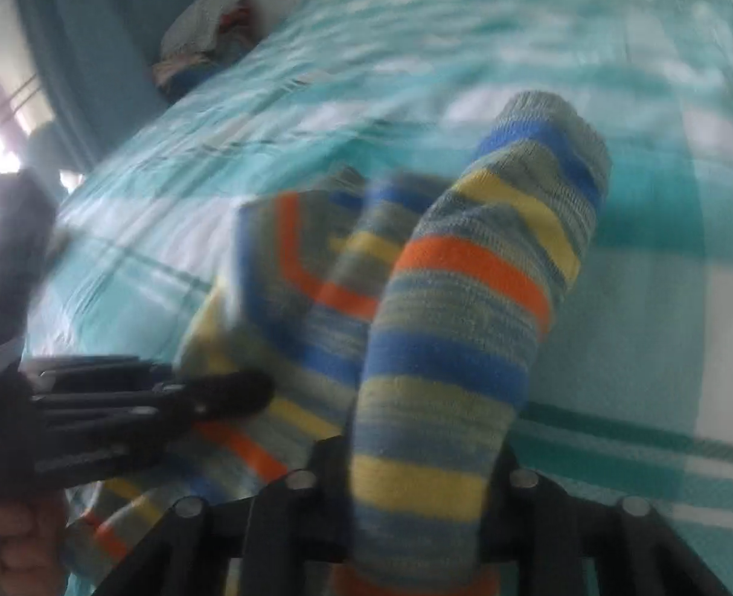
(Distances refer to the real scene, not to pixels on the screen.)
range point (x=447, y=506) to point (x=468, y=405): 2.2 centimeters
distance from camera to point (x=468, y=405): 7.3 centimeters
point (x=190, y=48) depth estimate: 144.2 centimeters
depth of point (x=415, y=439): 7.1 centimeters
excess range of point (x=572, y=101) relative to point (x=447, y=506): 12.5 centimeters
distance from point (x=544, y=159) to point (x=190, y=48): 208.5 centimeters
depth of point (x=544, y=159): 9.5 centimeters
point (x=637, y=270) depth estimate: 10.7 centimeters
